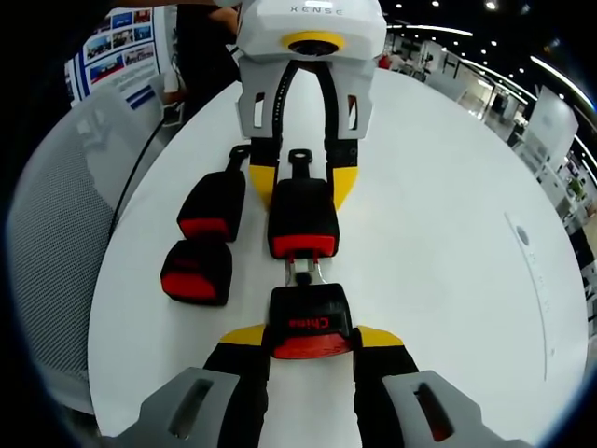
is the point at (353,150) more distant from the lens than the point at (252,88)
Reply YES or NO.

YES

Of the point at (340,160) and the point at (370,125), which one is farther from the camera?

point at (370,125)

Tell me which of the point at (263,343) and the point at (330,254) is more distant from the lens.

point at (330,254)

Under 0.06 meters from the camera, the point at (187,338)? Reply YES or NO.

NO

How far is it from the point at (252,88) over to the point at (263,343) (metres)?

0.159

